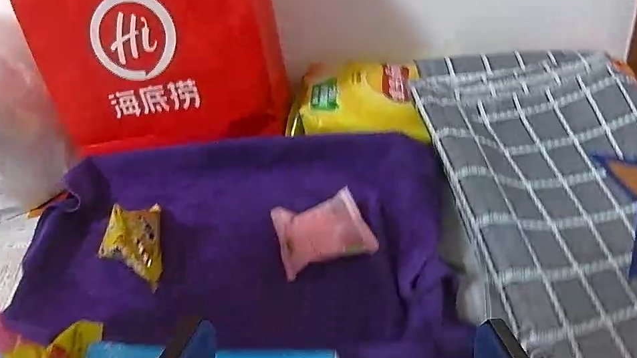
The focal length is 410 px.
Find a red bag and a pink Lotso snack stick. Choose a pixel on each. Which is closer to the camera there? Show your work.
Red bag: at (145, 15), depth ≈ 27.5 cm
Pink Lotso snack stick: at (331, 228), depth ≈ 30.2 cm
Compare the depths: 27.5 < 30.2
Closer to the camera: red bag
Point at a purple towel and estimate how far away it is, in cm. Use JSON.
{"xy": [387, 307], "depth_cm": 27.1}
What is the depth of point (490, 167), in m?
0.30
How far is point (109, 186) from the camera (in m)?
0.38
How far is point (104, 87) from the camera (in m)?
0.32
